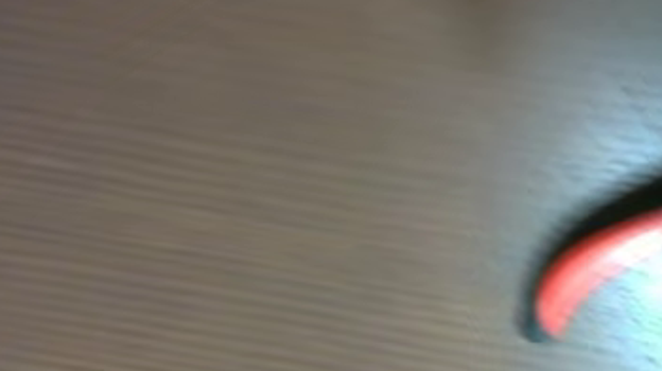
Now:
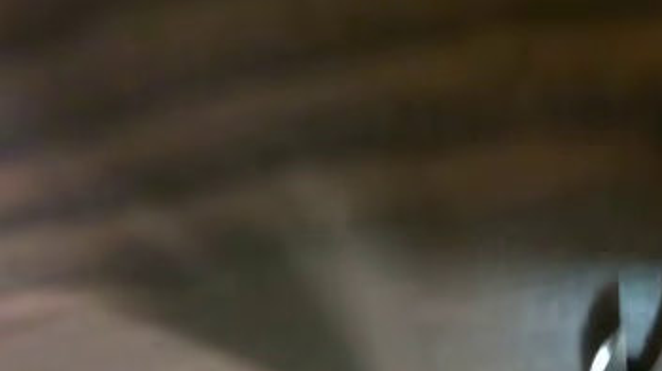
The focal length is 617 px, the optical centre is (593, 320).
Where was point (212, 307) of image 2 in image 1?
out of view
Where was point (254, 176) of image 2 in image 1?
out of view
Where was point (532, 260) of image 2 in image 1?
out of view
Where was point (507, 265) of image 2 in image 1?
out of view
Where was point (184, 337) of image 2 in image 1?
out of view
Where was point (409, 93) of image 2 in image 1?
out of view
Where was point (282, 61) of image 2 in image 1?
out of view
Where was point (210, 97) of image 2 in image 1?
out of view
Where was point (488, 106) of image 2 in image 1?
out of view
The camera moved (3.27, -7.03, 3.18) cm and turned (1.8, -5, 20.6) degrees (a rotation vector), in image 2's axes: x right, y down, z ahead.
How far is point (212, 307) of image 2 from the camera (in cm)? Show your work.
Same point in image 1: out of view, so can't triangulate
Estimated depth ≈ 9.2 cm
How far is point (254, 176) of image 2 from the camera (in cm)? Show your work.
Same point in image 1: out of view, so can't triangulate
Estimated depth ≈ 8.0 cm
